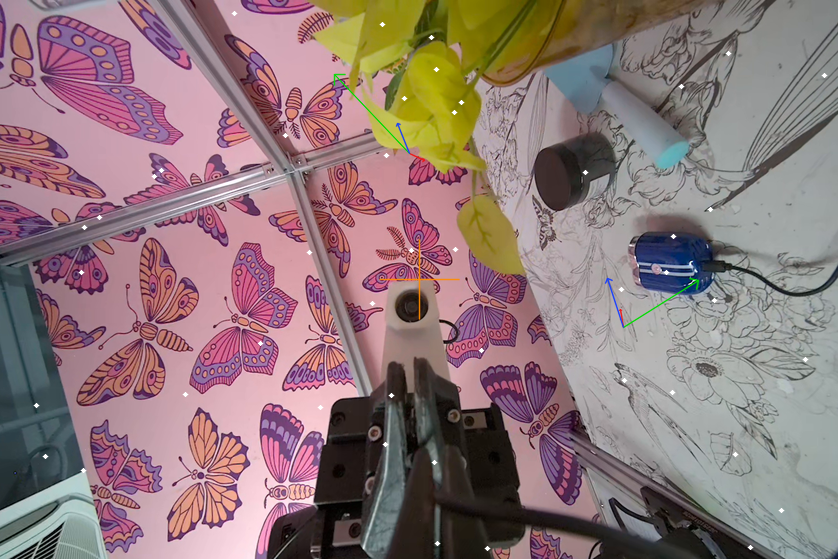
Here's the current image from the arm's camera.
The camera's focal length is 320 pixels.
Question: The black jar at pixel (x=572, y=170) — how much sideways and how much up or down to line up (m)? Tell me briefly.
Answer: 0.143 m right and 0.034 m up in the gripper's frame.

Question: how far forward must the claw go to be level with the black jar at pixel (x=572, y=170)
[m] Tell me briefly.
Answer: Estimated 0.298 m.

